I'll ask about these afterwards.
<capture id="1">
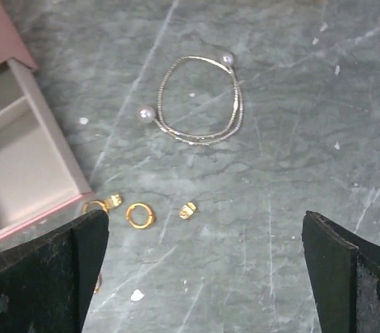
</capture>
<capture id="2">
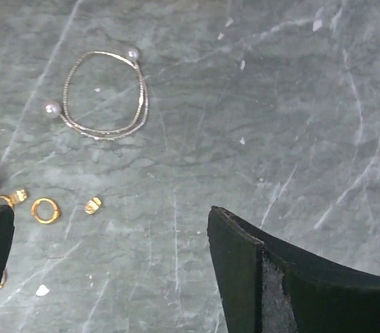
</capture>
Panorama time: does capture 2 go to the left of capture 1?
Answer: No
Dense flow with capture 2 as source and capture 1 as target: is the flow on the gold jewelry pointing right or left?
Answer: Right
